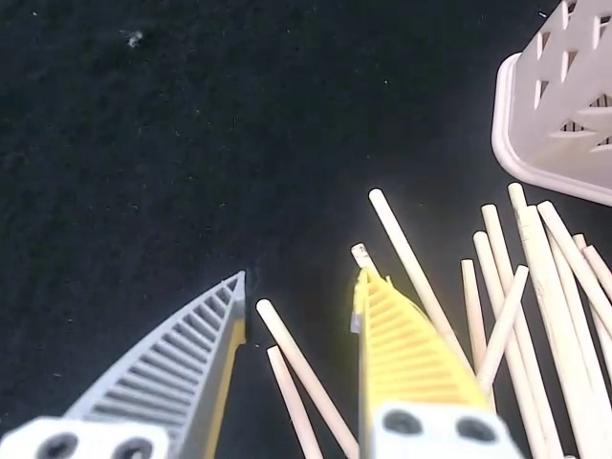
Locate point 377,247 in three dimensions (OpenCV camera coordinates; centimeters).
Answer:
(3.3, 0.9, 17.5)

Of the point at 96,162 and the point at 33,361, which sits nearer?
the point at 33,361

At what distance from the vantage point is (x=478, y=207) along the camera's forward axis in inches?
7.26

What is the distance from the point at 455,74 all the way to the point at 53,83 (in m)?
0.178

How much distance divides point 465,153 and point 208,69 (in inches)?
4.67

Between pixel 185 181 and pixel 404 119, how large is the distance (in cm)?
9.9

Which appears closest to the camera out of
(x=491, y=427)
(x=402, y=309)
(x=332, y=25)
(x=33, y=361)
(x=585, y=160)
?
(x=491, y=427)

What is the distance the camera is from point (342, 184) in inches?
7.15

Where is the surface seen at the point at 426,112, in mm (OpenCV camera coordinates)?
(59, -50, 197)

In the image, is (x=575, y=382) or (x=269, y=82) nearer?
(x=575, y=382)

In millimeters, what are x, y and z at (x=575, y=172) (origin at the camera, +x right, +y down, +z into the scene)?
(115, -21, 179)

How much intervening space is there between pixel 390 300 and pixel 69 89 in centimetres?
15.6

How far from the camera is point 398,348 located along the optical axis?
0.100 meters

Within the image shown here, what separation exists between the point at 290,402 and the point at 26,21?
7.61 inches

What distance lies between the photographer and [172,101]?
0.185m

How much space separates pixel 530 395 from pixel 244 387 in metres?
0.104

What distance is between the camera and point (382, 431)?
0.235 ft

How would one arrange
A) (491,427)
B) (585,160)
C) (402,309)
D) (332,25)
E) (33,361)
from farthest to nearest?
(332,25), (585,160), (33,361), (402,309), (491,427)

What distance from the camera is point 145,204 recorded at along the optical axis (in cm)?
17.0

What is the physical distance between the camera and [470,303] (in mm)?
171

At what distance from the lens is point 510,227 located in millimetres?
183

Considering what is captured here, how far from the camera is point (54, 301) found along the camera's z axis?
156 mm

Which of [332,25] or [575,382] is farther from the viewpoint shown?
[332,25]
